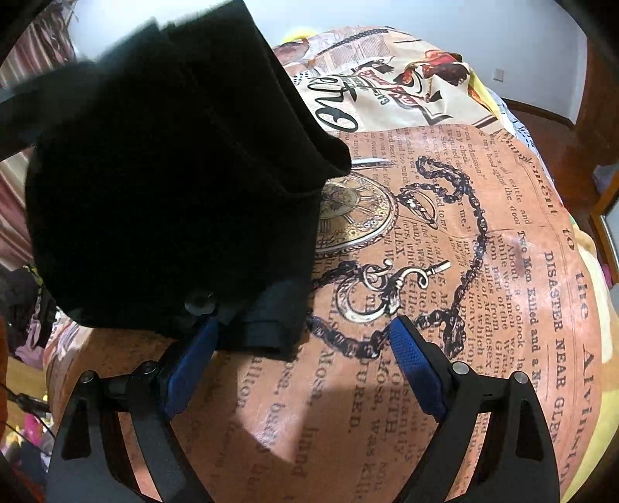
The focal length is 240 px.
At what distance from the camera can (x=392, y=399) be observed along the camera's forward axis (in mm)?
96

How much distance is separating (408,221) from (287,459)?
18.5cm

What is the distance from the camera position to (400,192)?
0.710 ft

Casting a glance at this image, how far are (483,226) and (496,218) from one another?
1.6 cm

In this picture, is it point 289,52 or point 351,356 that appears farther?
point 289,52

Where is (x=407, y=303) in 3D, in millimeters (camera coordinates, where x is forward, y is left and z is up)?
(131, -63, -28)

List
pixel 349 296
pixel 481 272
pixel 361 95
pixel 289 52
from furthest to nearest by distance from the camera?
pixel 289 52, pixel 361 95, pixel 481 272, pixel 349 296

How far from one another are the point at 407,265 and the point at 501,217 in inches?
4.56

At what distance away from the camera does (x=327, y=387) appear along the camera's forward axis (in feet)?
0.32

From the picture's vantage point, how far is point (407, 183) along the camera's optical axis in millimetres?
232

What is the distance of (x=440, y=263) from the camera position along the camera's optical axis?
154mm

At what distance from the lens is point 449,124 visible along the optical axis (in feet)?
0.71

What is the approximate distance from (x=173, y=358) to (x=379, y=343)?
0.10 m

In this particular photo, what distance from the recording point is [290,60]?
50.7 centimetres

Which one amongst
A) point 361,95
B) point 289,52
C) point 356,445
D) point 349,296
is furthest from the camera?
point 289,52

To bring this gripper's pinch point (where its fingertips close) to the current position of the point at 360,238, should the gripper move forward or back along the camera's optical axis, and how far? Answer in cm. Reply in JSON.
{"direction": "forward", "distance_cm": 3.8}

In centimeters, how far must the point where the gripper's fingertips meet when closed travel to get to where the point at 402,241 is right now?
9.6

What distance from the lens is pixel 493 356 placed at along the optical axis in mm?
116

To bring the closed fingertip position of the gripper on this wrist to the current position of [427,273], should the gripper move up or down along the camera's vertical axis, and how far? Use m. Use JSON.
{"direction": "up", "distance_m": 0.025}

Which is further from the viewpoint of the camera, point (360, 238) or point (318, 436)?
point (360, 238)

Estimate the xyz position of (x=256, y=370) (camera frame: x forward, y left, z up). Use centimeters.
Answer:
(10.5, 2.2, -5.5)

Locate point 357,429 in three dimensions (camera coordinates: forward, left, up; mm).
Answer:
(86, -25, -78)

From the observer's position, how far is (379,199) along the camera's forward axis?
20.5 centimetres

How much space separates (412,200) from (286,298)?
0.536ft

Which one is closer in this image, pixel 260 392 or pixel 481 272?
pixel 260 392

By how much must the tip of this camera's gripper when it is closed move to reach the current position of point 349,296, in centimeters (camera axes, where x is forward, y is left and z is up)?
(0.5, -2.6, 1.3)

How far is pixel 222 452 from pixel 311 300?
0.10 meters
